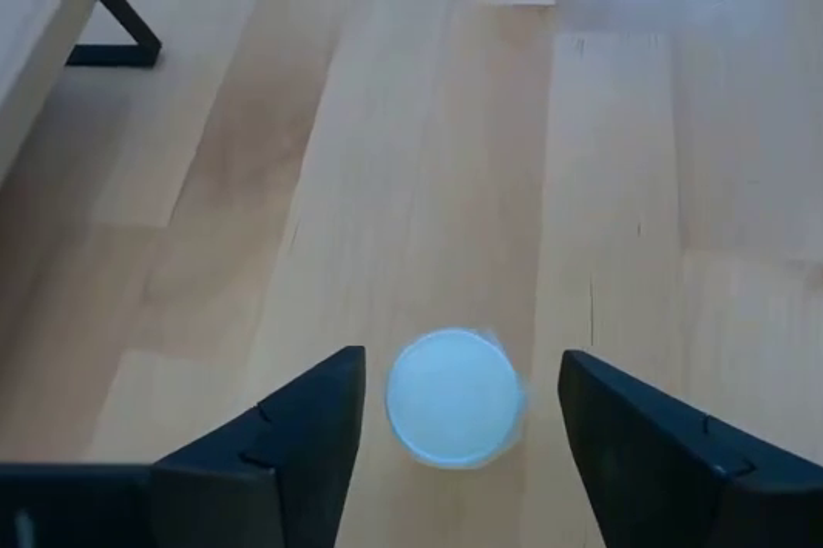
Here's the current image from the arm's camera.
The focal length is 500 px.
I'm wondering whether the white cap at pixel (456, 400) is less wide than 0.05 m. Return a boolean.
true
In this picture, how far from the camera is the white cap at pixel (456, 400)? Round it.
approximately 0.10 m
